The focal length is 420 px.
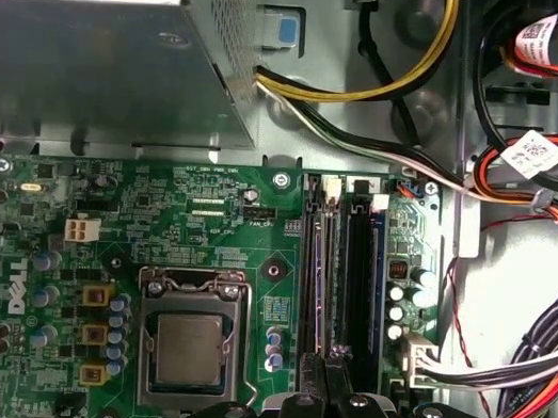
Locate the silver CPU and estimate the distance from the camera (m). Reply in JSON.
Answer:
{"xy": [190, 350], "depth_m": 0.198}

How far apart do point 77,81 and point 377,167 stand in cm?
14.3

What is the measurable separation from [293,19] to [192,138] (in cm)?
8.6

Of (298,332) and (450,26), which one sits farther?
(298,332)

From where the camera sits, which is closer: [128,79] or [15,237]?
[128,79]

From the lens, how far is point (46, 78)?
0.106m

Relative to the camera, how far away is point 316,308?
197 mm

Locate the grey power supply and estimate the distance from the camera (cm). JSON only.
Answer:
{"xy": [86, 51], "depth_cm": 8.5}

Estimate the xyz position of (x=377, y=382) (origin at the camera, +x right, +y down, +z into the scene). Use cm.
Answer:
(4.5, 7.9, 19.0)

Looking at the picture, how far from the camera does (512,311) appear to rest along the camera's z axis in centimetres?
21.7

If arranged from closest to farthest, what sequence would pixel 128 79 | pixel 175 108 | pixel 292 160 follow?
pixel 128 79 → pixel 175 108 → pixel 292 160

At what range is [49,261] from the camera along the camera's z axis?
0.202m

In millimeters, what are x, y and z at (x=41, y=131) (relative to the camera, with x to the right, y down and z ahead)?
(-106, -34, 191)

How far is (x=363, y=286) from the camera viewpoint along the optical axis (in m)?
0.192

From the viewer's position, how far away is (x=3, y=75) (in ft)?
0.345

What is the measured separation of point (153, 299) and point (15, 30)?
0.474 ft

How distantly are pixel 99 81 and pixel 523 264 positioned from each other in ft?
0.706

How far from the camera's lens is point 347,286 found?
0.197 metres

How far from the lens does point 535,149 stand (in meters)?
0.128
